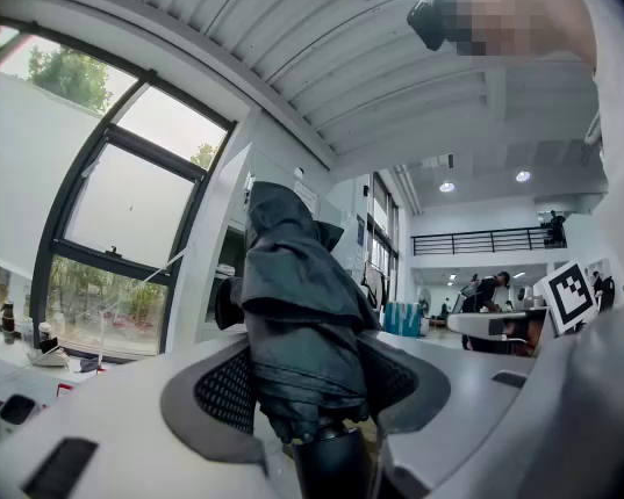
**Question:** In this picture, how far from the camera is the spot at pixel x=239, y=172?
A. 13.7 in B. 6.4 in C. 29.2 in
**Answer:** C. 29.2 in

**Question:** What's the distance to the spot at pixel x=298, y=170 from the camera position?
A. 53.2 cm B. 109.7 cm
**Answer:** B. 109.7 cm

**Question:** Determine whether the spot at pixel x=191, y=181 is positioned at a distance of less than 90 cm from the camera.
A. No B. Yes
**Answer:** A. No

